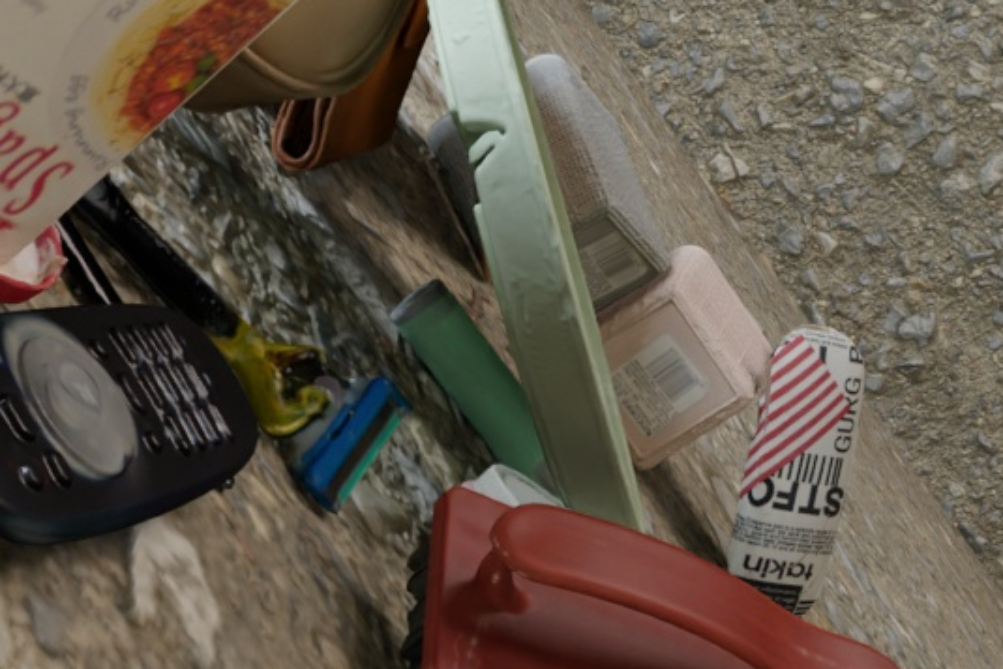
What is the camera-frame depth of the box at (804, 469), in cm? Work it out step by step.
Opposite edges: (826, 327), (771, 597)
Physical size across the line of sight ≈ 15.2 cm
Apparent size = sqrt((826 - 771)^2 + (597 - 327)^2) = 276 px
Focal length ≈ 1720 px
Depth = focal length * physical size / apparent size = 1720 * 15.2 / 276 = 94.7 cm
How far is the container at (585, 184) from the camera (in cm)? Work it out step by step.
Opposite edges: (525, 60), (633, 297)
Physical size across the line of sight ≈ 14.2 cm
Apparent size = sqrt((633 - 525)^2 + (297 - 60)^2) = 260 px
Depth = focal length * physical size / apparent size = 1720 * 14.2 / 260 = 93.9 cm
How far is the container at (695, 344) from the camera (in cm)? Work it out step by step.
Opposite edges: (622, 426), (765, 335)
Physical size across the line of sight ≈ 9.4 cm
Apparent size = sqrt((765 - 622)^2 + (426 - 335)^2) = 169 px
Depth = focal length * physical size / apparent size = 1720 * 9.4 / 169 = 95.7 cm
